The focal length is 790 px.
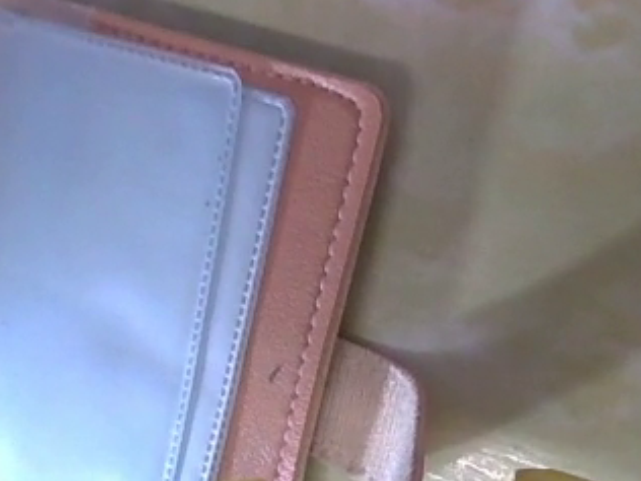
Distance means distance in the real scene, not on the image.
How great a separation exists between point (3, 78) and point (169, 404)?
69 mm

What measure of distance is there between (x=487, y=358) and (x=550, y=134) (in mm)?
35

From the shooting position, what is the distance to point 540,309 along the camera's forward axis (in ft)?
0.38

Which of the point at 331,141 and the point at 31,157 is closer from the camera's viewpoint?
the point at 331,141

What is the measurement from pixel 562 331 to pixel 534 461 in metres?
0.02

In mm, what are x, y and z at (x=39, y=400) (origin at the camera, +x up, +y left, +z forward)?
(-30, 53, 155)

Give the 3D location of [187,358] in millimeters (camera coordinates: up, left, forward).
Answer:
(-20, 22, 138)

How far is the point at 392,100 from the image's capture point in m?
0.12

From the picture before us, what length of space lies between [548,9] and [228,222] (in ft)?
0.20

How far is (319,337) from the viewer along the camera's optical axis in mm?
127

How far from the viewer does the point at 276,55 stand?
0.426 ft

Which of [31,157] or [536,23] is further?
[31,157]

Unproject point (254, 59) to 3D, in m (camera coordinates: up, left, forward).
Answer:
(0.029, 0.011, 0.129)

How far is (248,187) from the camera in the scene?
12.8 centimetres

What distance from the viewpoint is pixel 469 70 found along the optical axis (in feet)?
0.38

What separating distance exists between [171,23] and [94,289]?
4.9cm

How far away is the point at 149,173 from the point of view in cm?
13.6

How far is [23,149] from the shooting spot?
5.91 inches

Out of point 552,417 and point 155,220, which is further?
point 155,220

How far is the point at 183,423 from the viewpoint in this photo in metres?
0.14

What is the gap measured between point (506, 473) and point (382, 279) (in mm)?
35
